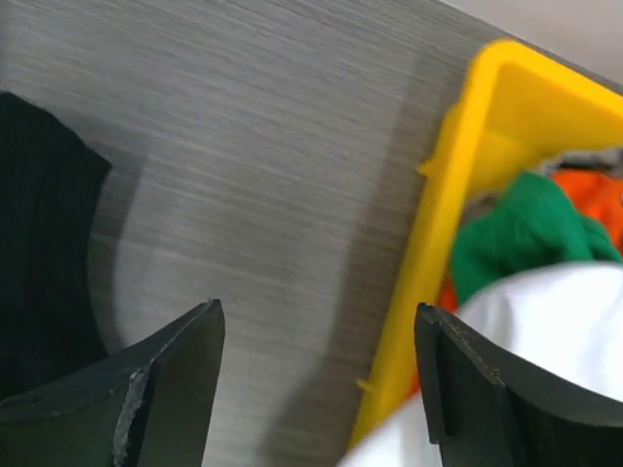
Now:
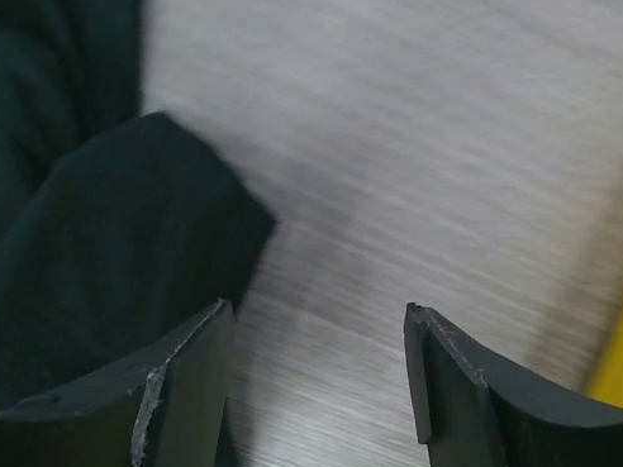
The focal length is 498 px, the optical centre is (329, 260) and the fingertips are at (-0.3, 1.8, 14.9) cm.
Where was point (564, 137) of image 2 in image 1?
[348, 93]
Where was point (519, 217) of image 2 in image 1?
[324, 157]
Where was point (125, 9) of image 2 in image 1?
out of view
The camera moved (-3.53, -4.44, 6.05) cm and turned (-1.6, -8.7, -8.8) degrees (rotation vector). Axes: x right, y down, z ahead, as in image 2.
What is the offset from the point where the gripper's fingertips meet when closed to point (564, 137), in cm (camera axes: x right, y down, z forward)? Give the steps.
Same point in image 1: (348, 93)
Lens distortion: small
Without the rotation = (348, 93) rotated by (1.6, 8.7, 8.8) degrees = (453, 85)
Parallax in x = 453 - 564 = -111 px
Pixels from centre = 453 - 329 = 124 px
Depth = (focal length · move right - pixels from centre · move ahead) / parallax = (498 · (-3.53) - 124 · 6.05) / (-111) = (-1757.94 - 750.2) / (-111) = -2508.14 / (-111) = 22.6 cm
Right of the camera = (x - centre x) · depth / focal length = (564 - 329) · 22.6 / 498 = 10.7 cm
Down from the camera = (y - centre y) · depth / focal length = (137 - 260) · 22.6 / 498 = -5.6 cm
Offset = (right, down, depth) - fingertips = (10.7, -5.6, 22.6) - (-0.3, 1.8, 14.9) = (11.0, -7.4, 7.7) cm
Between the fingers? no
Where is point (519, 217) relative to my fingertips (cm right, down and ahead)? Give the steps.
Same point in image 1: (324, 157)
Lens distortion: small
Without the rotation = (324, 157) rotated by (1.6, 8.7, 8.8) degrees = (417, 147)
Parallax in x = 417 - 519 = -102 px
Pixels from centre = 417 - 329 = 88 px
Depth = (focal length · move right - pixels from centre · move ahead) / parallax = (498 · (-3.53) - 88 · 6.05) / (-102) = (-1757.94 - 532.4) / (-102) = -2290.34 / (-102) = 22.5 cm
Right of the camera = (x - centre x) · depth / focal length = (519 - 329) · 22.5 / 498 = 8.6 cm
Down from the camera = (y - centre y) · depth / focal length = (217 - 260) · 22.5 / 498 = -1.9 cm
Offset = (right, down, depth) - fingertips = (8.6, -1.9, 22.5) - (-0.3, 1.8, 14.9) = (8.9, -3.7, 7.6) cm
Between the fingers? no
